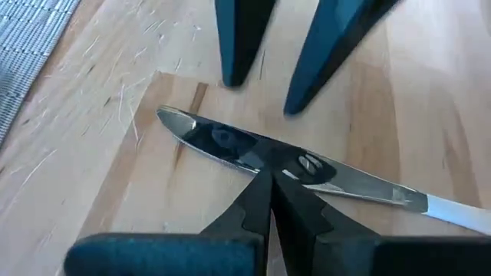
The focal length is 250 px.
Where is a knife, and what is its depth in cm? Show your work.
Location: (244, 149)
Edge pixels: (317, 191), (328, 158)
Apparent size = √((328 − 317)² + (191 − 158)²) = 35 px
Physical size ≈ 1.7 cm
Depth = focal length × physical size / apparent size = 250 × 1.7 / 35 = 12.1 cm
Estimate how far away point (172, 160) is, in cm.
10.8
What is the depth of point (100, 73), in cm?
12.0
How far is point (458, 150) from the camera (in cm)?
13.7
